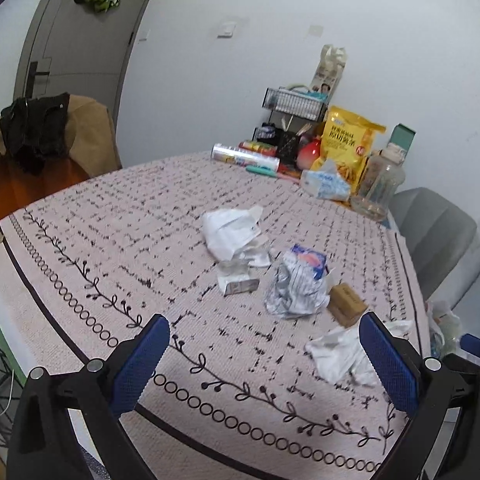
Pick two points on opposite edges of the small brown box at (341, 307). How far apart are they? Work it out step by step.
True size ≈ 3.9 cm
Edges: (332, 315), (357, 294)
Size in the image = √((357 - 332)² + (315 - 294)²) = 33 px
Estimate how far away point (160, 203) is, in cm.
37.6
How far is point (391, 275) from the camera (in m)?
0.408
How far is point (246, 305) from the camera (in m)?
0.253
